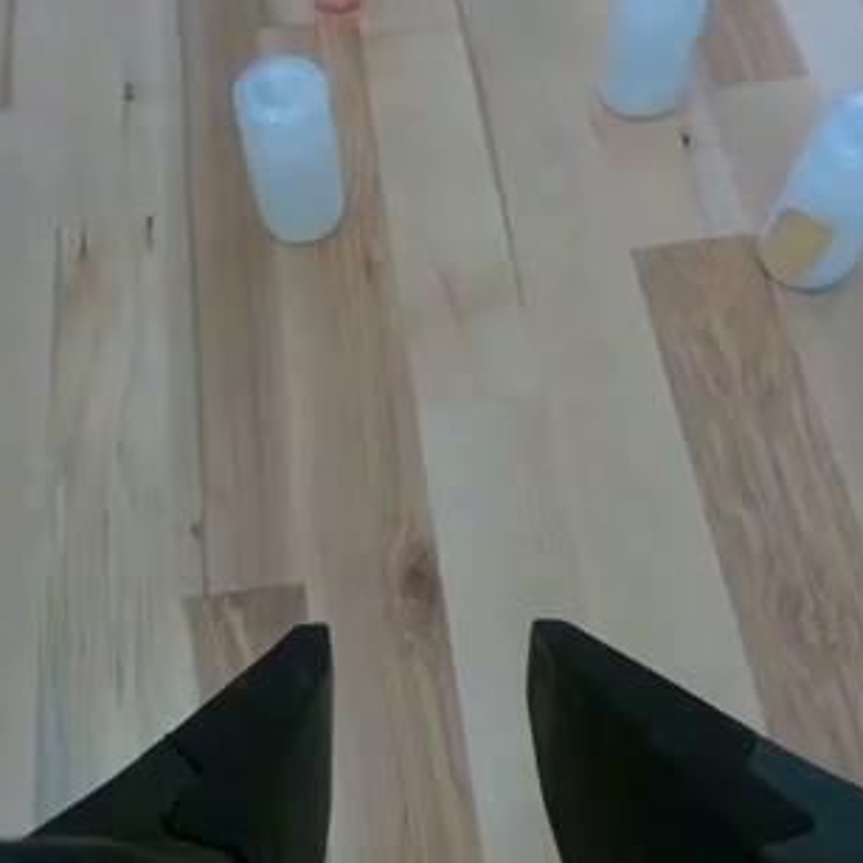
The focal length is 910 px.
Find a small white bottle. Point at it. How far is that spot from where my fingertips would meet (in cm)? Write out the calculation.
Where the fingertips would meet: pixel (430, 669), depth ≈ 11.0 cm
Small white bottle: pixel (285, 91), depth ≈ 30.4 cm
Forward = object depth - fingertip depth = 30.4 - 11.0 = 19.4 cm
Right of the fingertips ≈ -3.0 cm
Down from the fingertips ≈ -15.9 cm
Distance = sqrt(forward^2 + right^2 + down^2) = sqrt(19.4^2 + (-3.0)^2 + (-15.9)^2) = 25.3 cm
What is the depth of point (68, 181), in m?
0.376
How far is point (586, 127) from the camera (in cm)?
36.7
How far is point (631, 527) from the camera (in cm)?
29.5
